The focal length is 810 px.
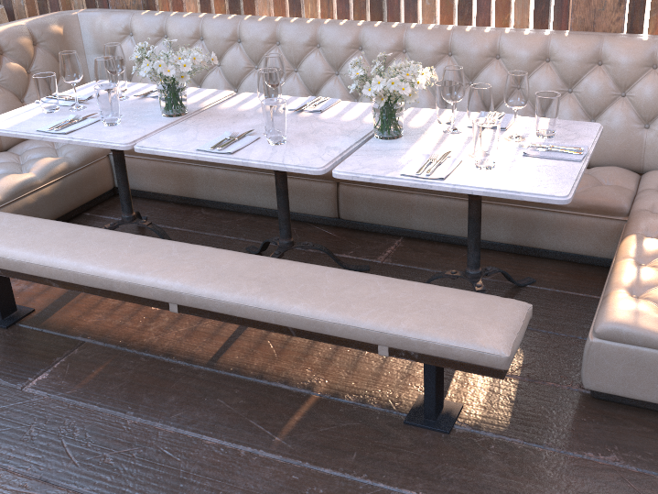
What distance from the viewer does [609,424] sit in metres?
2.48

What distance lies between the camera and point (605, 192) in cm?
331

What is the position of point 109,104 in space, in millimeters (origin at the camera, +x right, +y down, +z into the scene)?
(-862, -563, 3233)

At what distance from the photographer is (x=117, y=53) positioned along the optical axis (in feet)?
11.6

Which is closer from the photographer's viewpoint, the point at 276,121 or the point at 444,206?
the point at 276,121

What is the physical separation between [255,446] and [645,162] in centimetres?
221

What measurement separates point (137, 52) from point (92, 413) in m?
1.43

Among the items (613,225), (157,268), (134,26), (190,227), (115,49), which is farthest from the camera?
(134,26)

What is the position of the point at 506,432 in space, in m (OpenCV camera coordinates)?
(0.55, 0.57, 2.48)

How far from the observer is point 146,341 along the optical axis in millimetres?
3083

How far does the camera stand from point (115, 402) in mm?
2747

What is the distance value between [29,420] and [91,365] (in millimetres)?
321

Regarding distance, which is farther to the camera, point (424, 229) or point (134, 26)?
point (134, 26)

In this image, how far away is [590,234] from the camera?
333 centimetres

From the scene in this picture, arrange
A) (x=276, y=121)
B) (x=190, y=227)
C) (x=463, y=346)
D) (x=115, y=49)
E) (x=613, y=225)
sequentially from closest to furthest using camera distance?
(x=463, y=346)
(x=276, y=121)
(x=613, y=225)
(x=115, y=49)
(x=190, y=227)

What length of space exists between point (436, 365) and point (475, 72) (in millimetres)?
1970

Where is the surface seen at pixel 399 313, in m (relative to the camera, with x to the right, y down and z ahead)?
(0.21, 0.20, 2.38)

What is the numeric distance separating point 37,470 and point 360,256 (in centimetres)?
164

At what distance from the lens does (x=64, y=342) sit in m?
3.11

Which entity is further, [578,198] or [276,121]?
[578,198]

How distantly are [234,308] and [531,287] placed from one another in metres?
1.35

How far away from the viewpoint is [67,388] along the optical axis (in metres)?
2.84

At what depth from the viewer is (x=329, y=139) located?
3.00m
